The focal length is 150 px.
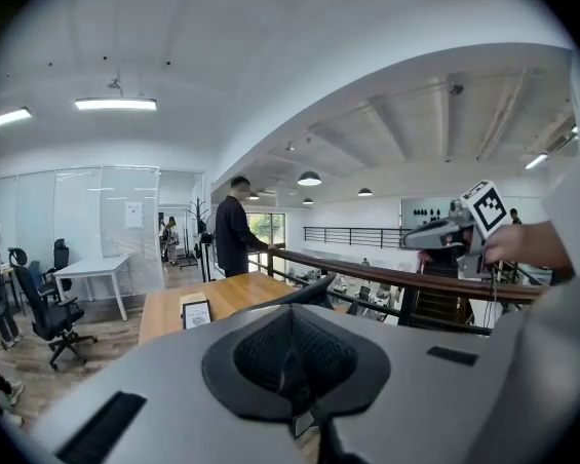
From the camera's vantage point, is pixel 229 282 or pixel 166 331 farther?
pixel 229 282

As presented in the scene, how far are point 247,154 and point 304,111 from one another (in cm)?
100.7

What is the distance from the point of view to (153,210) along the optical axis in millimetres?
2297

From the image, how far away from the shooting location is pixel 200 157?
2814mm

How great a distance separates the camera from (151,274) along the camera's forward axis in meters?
2.273

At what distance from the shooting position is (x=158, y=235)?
240.0cm

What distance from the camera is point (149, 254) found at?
2261 mm

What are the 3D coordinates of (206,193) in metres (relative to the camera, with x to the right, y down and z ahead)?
(-1.731, -0.805, 2.955)

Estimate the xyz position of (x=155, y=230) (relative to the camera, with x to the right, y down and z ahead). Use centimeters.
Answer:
(-248.6, -3.2, 233.7)

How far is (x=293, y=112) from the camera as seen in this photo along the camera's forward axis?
114.2 centimetres

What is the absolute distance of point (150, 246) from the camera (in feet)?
7.467

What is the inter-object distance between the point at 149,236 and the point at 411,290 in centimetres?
358.4

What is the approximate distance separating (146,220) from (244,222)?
2.334 meters

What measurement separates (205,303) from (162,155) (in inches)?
122.42

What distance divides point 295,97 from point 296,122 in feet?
0.808

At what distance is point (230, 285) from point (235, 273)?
1.056 feet

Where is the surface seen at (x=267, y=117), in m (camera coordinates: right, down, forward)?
(-0.247, -1.252, 1.459)

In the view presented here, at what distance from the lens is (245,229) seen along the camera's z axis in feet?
4.571

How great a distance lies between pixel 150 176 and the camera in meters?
2.197
